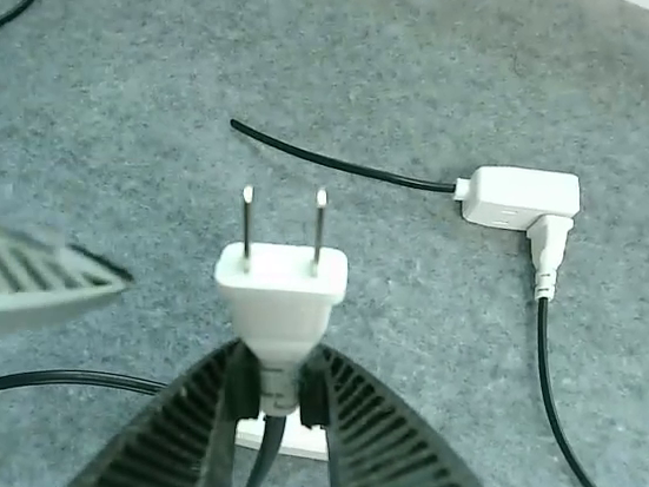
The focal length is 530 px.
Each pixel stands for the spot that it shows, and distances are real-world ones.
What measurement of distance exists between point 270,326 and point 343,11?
0.284 metres

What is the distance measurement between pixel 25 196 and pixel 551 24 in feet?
1.082

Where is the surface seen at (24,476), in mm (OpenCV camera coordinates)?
(-114, 88, 200)

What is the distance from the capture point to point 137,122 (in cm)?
28.3

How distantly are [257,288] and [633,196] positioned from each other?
10.45 inches

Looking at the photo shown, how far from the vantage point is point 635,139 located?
309mm

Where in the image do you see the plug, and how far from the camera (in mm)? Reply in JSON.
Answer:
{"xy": [283, 283], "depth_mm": 97}

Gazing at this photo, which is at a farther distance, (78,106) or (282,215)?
(78,106)

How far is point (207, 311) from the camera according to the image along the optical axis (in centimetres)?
23.7

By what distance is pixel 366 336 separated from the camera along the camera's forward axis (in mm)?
237

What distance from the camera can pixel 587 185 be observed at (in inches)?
11.41

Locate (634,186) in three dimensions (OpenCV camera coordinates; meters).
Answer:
(0.169, -0.031, 0.292)

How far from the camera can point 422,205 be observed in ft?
0.899

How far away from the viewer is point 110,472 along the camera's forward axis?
0.268 ft

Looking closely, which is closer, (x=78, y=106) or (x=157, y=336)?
(x=157, y=336)

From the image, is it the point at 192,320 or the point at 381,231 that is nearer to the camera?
the point at 192,320

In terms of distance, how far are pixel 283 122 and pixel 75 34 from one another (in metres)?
0.133

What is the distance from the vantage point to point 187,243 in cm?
25.2
